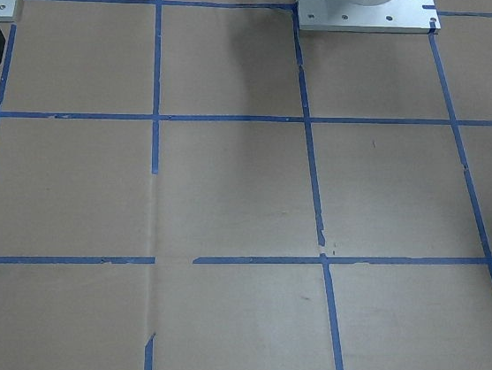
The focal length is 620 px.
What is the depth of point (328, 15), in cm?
108.4
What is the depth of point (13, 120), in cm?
95.3
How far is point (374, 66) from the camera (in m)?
1.043
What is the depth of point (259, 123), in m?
0.980
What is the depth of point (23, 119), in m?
0.958
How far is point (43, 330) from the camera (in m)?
0.800
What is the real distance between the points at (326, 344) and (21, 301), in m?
0.408
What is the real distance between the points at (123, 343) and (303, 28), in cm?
61.6
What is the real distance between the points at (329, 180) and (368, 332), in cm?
23.1
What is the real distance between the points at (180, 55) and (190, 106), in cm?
10.5
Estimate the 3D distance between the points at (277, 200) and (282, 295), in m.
0.143
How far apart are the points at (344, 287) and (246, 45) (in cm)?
44.0
